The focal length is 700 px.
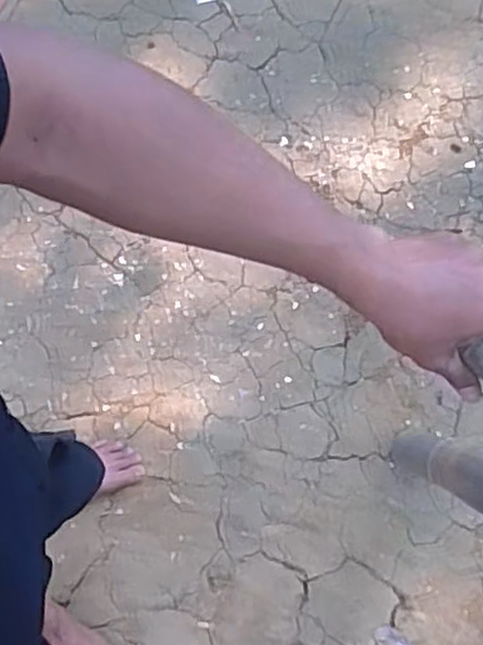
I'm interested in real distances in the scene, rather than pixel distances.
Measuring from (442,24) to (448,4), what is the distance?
0.058 metres

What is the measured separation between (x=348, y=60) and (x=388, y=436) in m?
0.780

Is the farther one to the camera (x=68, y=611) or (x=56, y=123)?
(x=68, y=611)

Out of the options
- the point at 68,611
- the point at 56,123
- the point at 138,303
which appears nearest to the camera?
the point at 56,123

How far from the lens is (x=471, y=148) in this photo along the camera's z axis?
1461mm

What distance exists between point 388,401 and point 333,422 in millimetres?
115

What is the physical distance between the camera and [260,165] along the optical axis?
14.12 inches

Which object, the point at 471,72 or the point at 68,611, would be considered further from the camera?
the point at 471,72

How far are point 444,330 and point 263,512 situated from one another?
944 mm

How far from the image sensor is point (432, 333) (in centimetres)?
44.1

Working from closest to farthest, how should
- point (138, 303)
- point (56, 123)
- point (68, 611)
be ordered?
point (56, 123), point (68, 611), point (138, 303)

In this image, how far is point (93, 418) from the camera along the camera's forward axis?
1.332 m

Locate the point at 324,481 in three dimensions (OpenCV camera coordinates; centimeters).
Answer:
(15.5, 29.5, 133.2)

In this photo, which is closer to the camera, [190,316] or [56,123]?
[56,123]

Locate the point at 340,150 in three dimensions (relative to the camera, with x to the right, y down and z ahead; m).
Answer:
(0.207, -0.357, 1.447)

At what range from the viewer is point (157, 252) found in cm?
139.1

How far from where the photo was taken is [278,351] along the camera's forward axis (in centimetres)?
137.4

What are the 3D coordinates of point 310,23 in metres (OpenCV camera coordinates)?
(0.150, -0.644, 1.483)

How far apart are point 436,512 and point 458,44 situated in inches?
38.22

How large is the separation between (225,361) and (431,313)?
0.948m

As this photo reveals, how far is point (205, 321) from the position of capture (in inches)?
54.11

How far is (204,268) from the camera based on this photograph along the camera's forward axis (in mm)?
1388

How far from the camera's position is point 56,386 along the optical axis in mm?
1334
